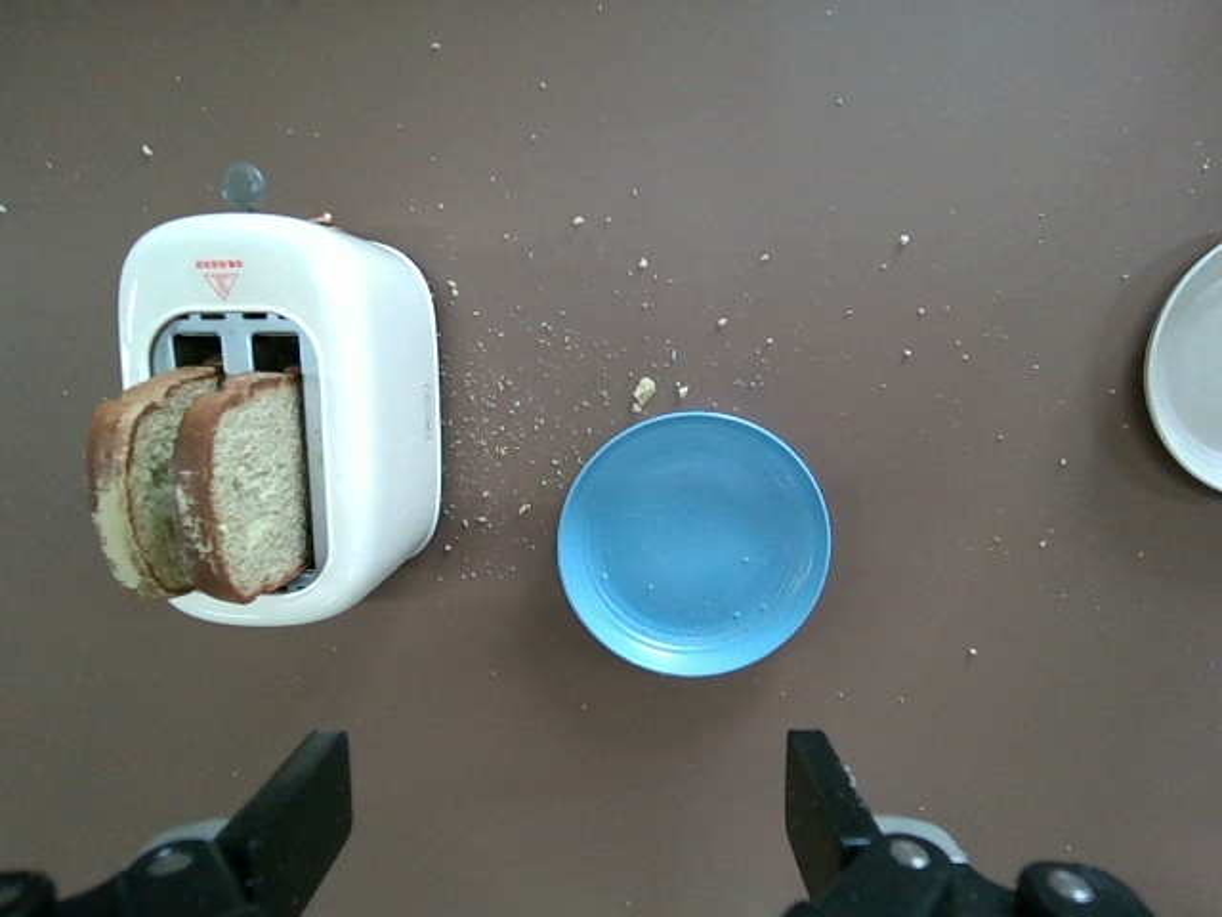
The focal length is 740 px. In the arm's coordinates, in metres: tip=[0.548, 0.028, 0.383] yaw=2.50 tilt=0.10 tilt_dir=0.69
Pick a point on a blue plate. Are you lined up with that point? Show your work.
Blue plate: pixel (695, 545)
Where the gripper would land: (615, 456)
Error right in the picture ≈ 0.058 m
Error up in the picture ≈ -0.071 m
Picture right, in the arm's axes = (cos(yaw), sin(yaw)) = (cos(2.50), sin(2.50)) = (-0.801, 0.598)
Picture up, in the arm's axes = (-sin(yaw), cos(yaw)) = (-0.598, -0.801)
Move = error right * picture right + error up * picture up = 0.058 * (-0.801, 0.598) + (-0.071) * (-0.598, -0.801) = (-0.004, 0.092) m
Goal = tip + move = (0.548, 0.028) + (-0.004, 0.092) = (0.544, 0.120) m
Distance to move = sqrt((-0.004)^2 + 0.092^2) = 0.092 m
Lined up (within 0.02 m)? 0.092 >= 0.02, so no
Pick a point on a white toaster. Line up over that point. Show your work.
White toaster: pixel (373, 383)
Where the gripper would land: (615, 456)
Error right in the picture ≈ -0.127 m
Error up in the picture ≈ 0.063 m
Picture right, in the arm's axes = (cos(yaw), sin(yaw)) = (cos(2.50), sin(2.50)) = (-0.801, 0.598)
Picture up, in the arm's axes = (-sin(yaw), cos(yaw)) = (-0.598, -0.801)
Move = error right * picture right + error up * picture up = -0.127 * (-0.801, 0.598) + 0.063 * (-0.598, -0.801) = (0.064, -0.126) m
Goal = tip + move = (0.548, 0.028) + (0.064, -0.126) = (0.612, -0.098) m
Distance to move = sqrt(0.064^2 + (-0.126)^2) = 0.141 m
Already lined up (within 0.02 m)? 0.141 >= 0.02, so no
